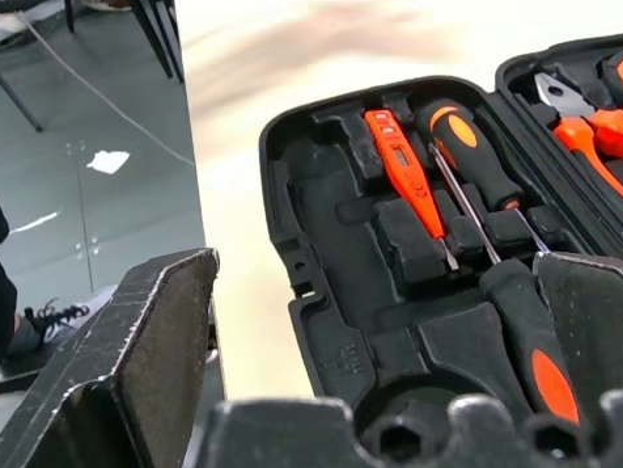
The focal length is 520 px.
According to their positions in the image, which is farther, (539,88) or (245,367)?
(539,88)

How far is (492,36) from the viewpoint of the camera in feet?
1.30

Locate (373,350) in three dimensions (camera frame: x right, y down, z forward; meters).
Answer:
(0.027, 0.049, 0.219)

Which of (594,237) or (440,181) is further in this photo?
(440,181)

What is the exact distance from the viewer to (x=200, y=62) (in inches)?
16.97

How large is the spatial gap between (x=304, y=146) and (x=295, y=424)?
282 mm

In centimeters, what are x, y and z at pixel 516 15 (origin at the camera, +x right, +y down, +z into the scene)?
(16.6, -17.7, 41.4)

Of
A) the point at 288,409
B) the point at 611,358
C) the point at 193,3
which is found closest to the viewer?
the point at 288,409

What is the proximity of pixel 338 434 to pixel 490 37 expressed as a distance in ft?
1.35

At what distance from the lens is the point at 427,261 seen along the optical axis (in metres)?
0.24

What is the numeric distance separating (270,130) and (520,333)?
17.8 cm

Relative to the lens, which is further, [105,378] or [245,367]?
[245,367]

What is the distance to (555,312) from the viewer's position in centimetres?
9.3

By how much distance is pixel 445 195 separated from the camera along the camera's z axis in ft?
0.88

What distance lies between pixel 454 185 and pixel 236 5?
1.053 feet

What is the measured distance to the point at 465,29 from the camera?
409 mm

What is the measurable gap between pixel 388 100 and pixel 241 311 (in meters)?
0.16

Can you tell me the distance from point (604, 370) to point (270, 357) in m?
0.18

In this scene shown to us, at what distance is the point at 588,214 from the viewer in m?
0.24

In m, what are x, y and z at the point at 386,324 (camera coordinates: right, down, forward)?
(0.035, 0.041, 0.236)

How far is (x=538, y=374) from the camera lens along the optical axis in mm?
192

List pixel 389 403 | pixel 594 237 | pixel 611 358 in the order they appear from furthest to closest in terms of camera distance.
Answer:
1. pixel 594 237
2. pixel 389 403
3. pixel 611 358

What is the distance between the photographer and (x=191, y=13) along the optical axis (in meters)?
0.49
